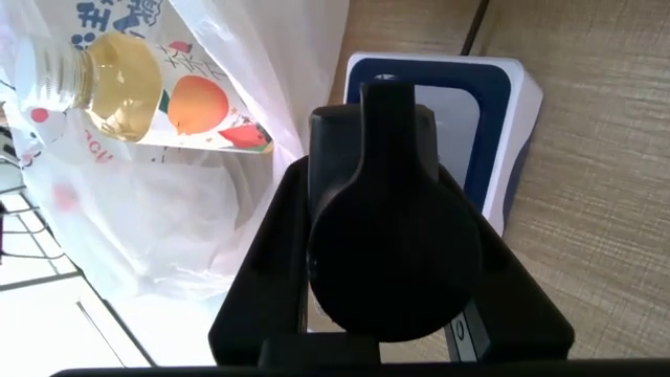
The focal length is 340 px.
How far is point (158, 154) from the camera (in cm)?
35.0
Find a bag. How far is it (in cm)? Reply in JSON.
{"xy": [154, 208], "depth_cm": 32.5}
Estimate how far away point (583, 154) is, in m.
0.18
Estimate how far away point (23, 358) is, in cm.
194.9
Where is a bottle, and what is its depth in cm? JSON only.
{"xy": [157, 97], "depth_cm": 20.5}
